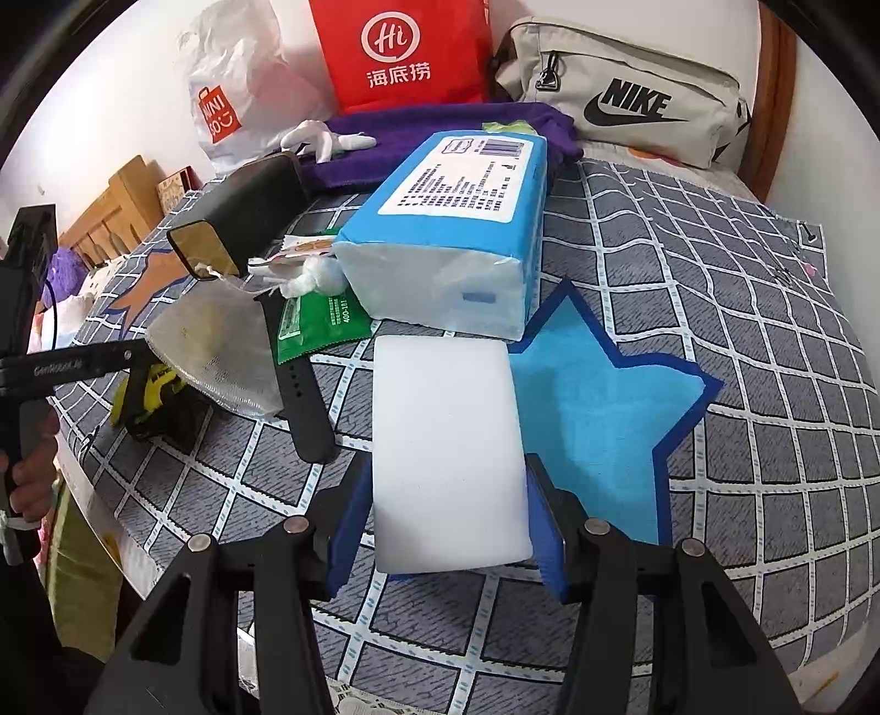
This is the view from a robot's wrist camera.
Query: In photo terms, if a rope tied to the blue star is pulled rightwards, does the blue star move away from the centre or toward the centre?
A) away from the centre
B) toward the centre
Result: A
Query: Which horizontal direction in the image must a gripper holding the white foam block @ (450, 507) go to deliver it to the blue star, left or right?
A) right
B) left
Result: A
